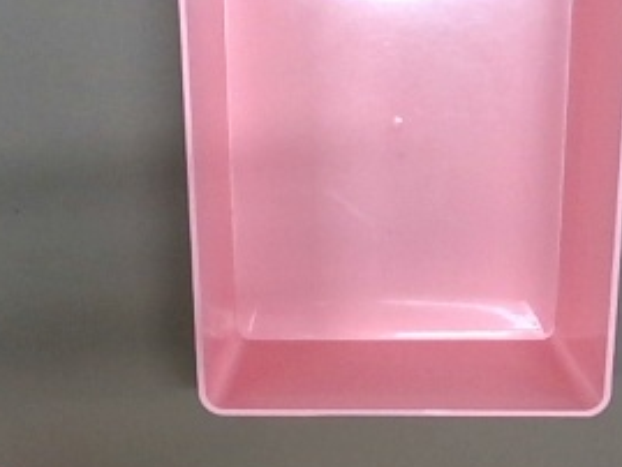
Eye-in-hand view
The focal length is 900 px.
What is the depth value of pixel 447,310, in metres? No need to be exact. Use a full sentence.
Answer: Pixel 447,310 has a depth from the camera of 0.62 m.
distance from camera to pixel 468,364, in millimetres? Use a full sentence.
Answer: Looking through the camera, pixel 468,364 is about 587 mm away.
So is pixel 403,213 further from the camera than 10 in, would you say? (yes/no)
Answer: Yes.
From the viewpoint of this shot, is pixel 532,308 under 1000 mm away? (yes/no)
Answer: Yes.
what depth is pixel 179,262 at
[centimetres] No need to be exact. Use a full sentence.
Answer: The camera sees pixel 179,262 at a depth of 62 cm.
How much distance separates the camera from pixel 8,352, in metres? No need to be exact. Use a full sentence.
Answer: Pixel 8,352 is at a depth of 0.64 m.
